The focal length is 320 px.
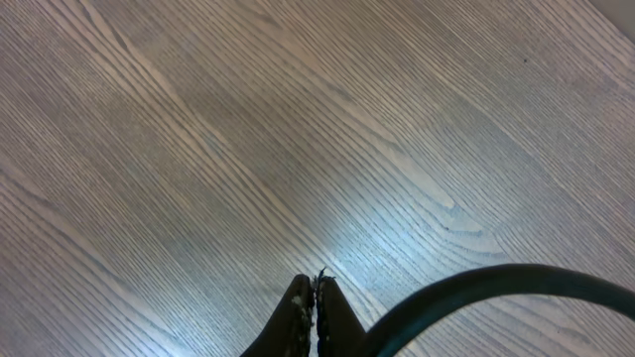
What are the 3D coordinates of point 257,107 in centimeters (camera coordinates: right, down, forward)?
(-6.2, -7.2, 32.5)

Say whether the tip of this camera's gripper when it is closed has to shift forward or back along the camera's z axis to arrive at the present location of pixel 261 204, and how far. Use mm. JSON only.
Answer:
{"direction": "forward", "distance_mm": 223}

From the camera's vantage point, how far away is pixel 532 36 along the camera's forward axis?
1.105 feet

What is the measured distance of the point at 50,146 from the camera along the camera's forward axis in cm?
31.7

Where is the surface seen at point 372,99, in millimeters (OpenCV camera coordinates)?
(55, -81, 328)

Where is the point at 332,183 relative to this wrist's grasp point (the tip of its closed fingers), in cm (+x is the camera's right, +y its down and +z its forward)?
(1.5, -2.9, 22.6)

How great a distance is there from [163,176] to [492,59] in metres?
0.358

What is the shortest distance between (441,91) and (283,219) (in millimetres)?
207

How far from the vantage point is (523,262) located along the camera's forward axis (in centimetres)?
32.1

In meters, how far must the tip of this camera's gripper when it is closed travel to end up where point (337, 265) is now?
0.227

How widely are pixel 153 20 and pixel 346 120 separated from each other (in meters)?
0.224

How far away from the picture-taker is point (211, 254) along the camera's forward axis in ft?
1.029

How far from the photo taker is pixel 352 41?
0.332 metres

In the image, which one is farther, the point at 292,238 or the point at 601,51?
the point at 601,51

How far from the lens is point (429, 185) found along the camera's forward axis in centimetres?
32.4

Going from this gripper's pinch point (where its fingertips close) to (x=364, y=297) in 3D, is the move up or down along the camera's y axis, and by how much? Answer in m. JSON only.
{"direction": "down", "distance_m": 0.082}

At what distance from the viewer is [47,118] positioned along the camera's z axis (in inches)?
12.54

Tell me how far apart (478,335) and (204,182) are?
1.014 ft

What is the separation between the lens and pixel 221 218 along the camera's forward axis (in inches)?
12.45

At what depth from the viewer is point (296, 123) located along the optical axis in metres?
0.324

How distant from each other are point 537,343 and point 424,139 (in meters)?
0.231

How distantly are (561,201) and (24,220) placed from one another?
1.757 feet

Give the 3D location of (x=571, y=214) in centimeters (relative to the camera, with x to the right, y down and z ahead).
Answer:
(25.8, 3.6, 32.5)
